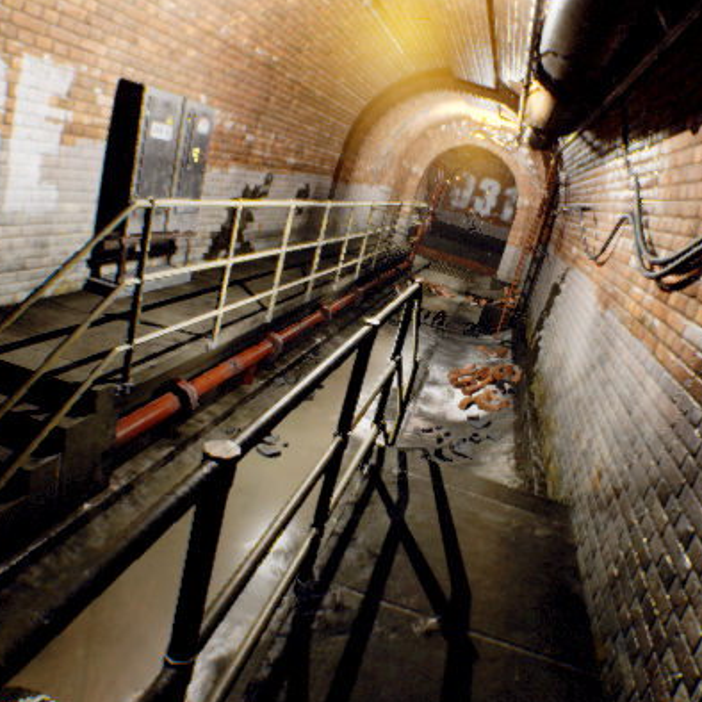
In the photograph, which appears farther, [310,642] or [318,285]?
[318,285]

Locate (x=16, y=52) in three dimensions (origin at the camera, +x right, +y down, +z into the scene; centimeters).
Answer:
(-223, -203, 425)

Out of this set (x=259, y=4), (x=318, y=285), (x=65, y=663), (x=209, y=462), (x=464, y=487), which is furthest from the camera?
(x=318, y=285)

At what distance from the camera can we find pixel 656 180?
354 centimetres

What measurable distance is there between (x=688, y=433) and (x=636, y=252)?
1.65 metres

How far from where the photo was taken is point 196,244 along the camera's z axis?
7486 mm

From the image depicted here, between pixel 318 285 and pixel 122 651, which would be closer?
pixel 122 651

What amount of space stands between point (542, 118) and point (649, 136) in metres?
1.22

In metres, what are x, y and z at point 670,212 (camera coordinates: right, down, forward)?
(1.90, -0.82, 3.15)

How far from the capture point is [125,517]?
436 cm

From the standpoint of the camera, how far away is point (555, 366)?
19.7ft

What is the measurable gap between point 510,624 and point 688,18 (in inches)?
101

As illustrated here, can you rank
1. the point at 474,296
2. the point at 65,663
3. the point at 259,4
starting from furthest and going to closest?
1. the point at 474,296
2. the point at 259,4
3. the point at 65,663

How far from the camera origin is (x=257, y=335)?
7.04 m

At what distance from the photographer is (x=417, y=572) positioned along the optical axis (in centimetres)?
285

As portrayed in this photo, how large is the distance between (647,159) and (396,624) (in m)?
3.44

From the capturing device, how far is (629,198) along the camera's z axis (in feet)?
14.1

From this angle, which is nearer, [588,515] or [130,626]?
[588,515]

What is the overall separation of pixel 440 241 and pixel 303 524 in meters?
26.9

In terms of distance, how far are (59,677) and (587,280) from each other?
514 cm

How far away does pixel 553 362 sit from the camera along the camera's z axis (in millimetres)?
6193

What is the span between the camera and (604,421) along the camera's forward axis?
3490mm

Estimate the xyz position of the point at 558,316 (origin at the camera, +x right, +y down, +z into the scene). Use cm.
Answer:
(261, -43, 683)
